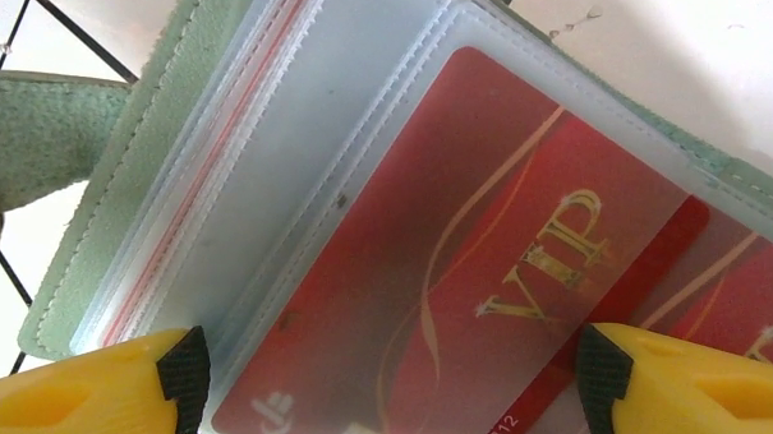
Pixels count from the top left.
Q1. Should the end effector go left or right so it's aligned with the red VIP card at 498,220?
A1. Right

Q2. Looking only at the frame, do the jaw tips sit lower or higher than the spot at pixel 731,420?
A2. Higher

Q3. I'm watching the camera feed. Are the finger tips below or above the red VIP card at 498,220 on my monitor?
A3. Below

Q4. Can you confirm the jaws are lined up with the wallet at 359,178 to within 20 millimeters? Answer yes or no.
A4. No

